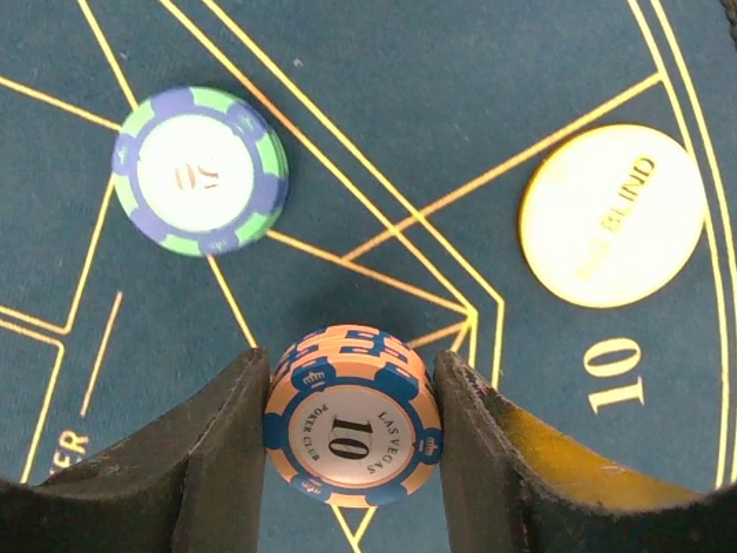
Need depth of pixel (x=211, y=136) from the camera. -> Pixel (x=211, y=136) sits about 0.14 m away.
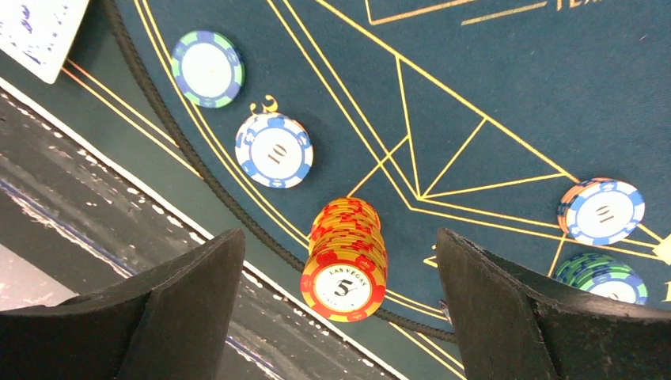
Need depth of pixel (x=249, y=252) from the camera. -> Pixel (x=249, y=252) sits about 0.24 m away.
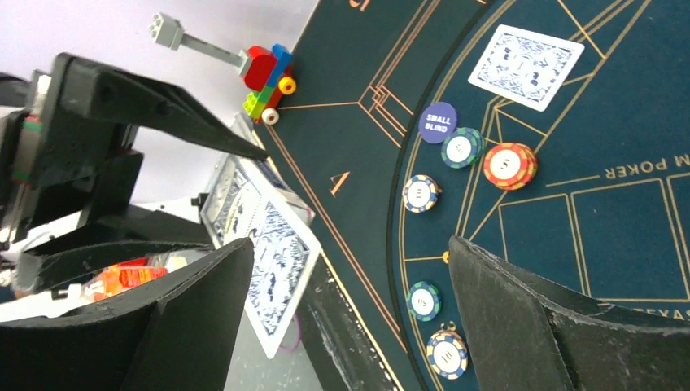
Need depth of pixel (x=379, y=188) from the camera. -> Pixel (x=379, y=188) sits about 0.46 m away.
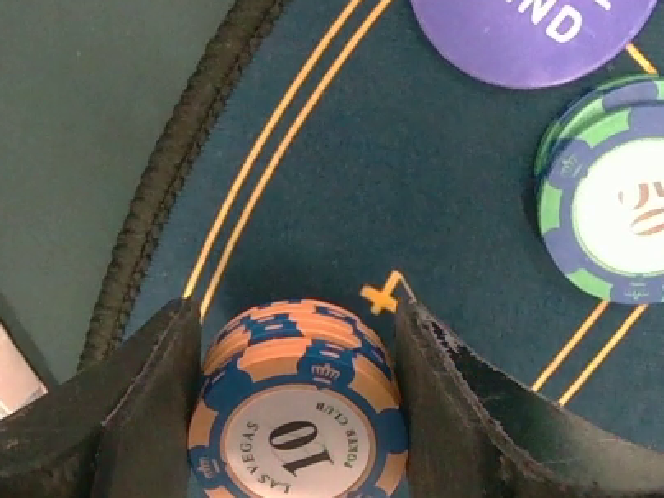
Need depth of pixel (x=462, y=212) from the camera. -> Pixel (x=462, y=212) sits about 0.15 m away.
